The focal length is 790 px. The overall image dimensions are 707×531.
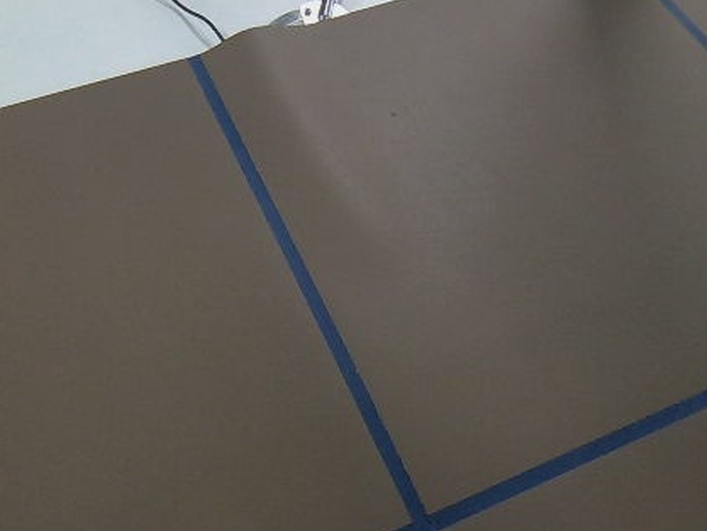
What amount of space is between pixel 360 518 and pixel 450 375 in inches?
4.11

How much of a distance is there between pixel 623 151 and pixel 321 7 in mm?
360

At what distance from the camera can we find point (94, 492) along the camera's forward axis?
43.4cm

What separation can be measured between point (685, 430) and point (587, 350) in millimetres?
73

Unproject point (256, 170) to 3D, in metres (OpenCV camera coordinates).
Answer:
(-0.069, -0.068, 0.566)

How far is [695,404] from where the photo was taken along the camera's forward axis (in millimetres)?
485

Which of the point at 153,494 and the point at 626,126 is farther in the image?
the point at 626,126

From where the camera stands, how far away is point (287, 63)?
0.62m

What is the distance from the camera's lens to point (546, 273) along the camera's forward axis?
0.53m

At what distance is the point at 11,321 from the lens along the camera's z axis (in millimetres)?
489

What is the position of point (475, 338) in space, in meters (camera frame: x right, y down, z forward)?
(0.077, 0.046, 0.501)

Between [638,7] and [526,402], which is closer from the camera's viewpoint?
[526,402]

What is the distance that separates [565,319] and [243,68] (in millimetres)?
311

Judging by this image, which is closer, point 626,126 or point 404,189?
point 404,189

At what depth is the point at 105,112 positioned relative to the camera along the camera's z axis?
58.8 centimetres

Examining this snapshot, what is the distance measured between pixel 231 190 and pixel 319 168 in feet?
0.21

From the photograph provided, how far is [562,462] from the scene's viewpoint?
460mm

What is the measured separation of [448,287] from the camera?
521 mm

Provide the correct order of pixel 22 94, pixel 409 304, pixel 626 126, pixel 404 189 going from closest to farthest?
pixel 409 304 < pixel 404 189 < pixel 626 126 < pixel 22 94

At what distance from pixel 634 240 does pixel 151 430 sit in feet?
1.13

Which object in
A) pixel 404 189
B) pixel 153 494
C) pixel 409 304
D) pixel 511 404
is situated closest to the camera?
pixel 153 494

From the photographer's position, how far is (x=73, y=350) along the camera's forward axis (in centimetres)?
48.2

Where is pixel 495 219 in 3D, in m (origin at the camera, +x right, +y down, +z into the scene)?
(0.099, -0.032, 0.553)
